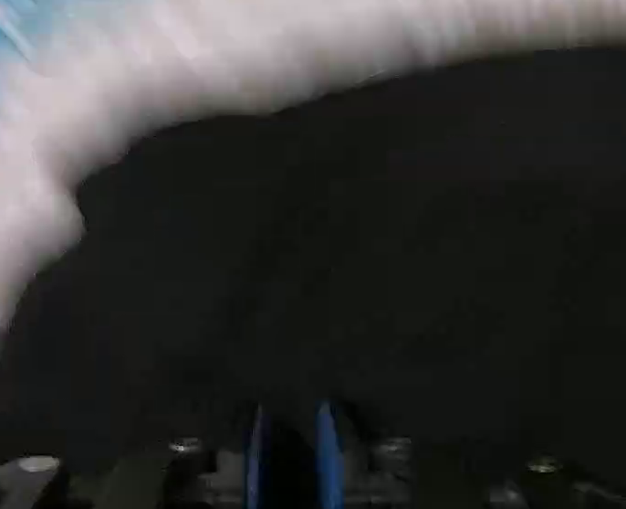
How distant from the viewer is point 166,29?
15.51 inches

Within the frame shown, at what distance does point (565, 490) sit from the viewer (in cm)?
8.1

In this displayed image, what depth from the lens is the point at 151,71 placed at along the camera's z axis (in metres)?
0.376

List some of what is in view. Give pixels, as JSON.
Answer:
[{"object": "pants", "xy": [573, 261]}]

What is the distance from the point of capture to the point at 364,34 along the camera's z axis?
0.828 ft

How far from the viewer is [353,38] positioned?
0.255 meters

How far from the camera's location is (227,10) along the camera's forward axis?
35.0 centimetres

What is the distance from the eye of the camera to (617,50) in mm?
160

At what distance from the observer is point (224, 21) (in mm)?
343

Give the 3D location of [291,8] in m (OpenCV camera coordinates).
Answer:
(-0.009, -0.114, 0.303)

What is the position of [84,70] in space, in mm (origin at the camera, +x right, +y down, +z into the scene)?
(-165, -133, 463)
